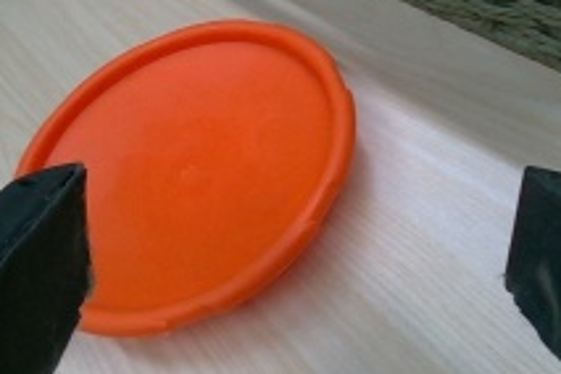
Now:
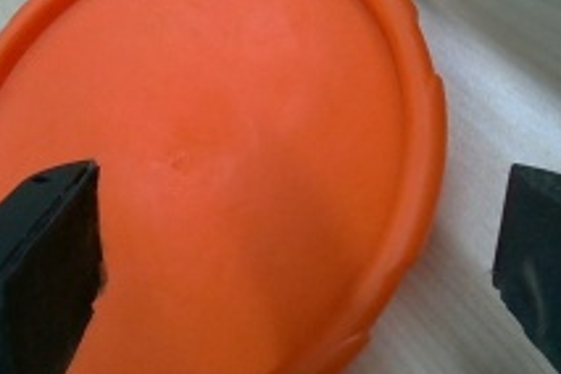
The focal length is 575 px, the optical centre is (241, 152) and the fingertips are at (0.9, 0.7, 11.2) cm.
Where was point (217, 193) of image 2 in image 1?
[208, 192]
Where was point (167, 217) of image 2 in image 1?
[173, 213]
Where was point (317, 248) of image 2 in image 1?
[276, 204]
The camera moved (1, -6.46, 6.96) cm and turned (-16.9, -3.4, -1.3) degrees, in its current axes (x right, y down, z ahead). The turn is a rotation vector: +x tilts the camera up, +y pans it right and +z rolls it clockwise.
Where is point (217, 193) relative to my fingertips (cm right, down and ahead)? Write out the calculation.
In image 1: (208, 192)
Lens distortion: small
Corrected for the turn = (208, 192) rotated by (16.9, 3.4, 1.3) degrees = (243, 20)
Parallax in y = 20 − 193 = -173 px
Pixels from centre = 20 − 152 = -132 px
Depth = (focal length × move down − pixels from centre × move ahead) ÷ parallax = (575 × (-6.46) − (-132) × 6.96) ÷ (-173) = (-3714.5 − (-918.72)) ÷ (-173) = -2795.78 ÷ (-173) = 16.2 cm
Right of the camera = (x − centre x) × depth ÷ focal length = (217 − 241) × 16.2 ÷ 575 = -0.7 cm
Down from the camera = (y − centre y) × depth ÷ focal length = (193 − 152) × 16.2 ÷ 575 = 1.2 cm
From the fingertips = (right, down, depth) − fingertips = (-0.7, 1.2, 16.2) − (0.9, 0.7, 11.2) = (-1.6, 0.5, 5.0) cm
Between the fingers? no
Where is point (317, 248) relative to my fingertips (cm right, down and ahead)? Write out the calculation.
In image 1: (276, 204)
Lens distortion: small
Corrected for the turn = (276, 204) rotated by (16.9, 3.4, 1.3) degrees = (312, 34)
Parallax in y = 34 − 248 = -214 px
Pixels from centre = 34 − 152 = -118 px
Depth = (focal length × move down − pixels from centre × move ahead) ÷ parallax = (575 × (-6.46) − (-118) × 6.96) ÷ (-214) = (-3714.5 − (-821.28)) ÷ (-214) = -2893.22 ÷ (-214) = 13.5 cm
Right of the camera = (x − centre x) × depth ÷ focal length = (317 − 241) × 13.5 ÷ 575 = 1.8 cm
Down from the camera = (y − centre y) × depth ÷ focal length = (248 − 152) × 13.5 ÷ 575 = 2.3 cm
From the fingertips = (right, down, depth) − fingertips = (1.8, 2.3, 13.5) − (0.9, 0.7, 11.2) = (0.9, 1.6, 2.3) cm
Between the fingers? no
